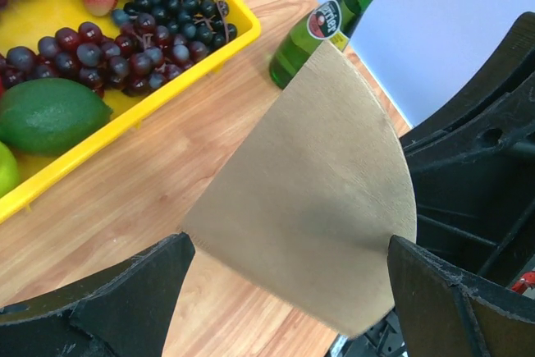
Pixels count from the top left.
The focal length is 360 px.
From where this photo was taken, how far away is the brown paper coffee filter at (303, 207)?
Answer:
14.4 cm
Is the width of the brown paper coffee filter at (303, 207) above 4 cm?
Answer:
Yes
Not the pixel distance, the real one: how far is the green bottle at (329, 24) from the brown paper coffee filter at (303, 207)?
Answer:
31.7 cm
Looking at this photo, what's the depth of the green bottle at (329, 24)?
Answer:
38.9 cm
